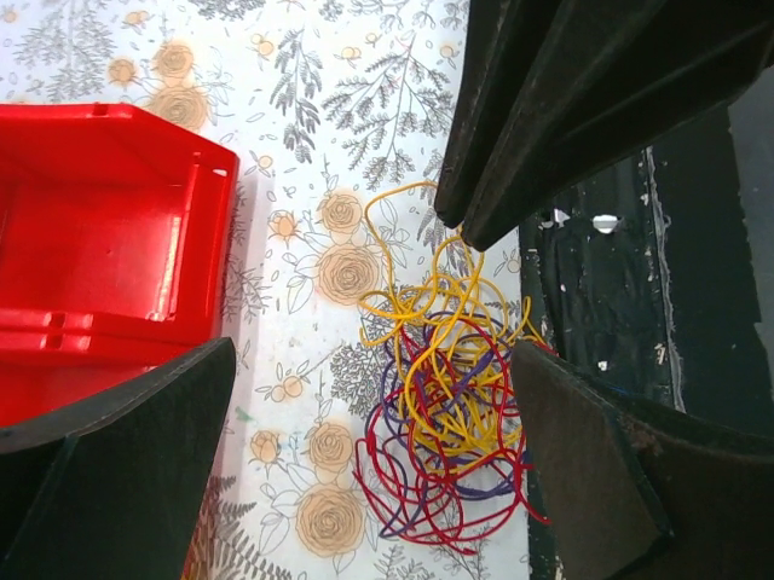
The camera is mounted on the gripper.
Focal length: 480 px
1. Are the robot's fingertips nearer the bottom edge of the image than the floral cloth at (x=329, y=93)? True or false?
True.
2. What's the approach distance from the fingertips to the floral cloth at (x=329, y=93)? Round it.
24 centimeters more.
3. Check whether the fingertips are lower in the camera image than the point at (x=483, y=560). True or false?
False.
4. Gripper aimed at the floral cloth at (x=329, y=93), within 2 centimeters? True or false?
False
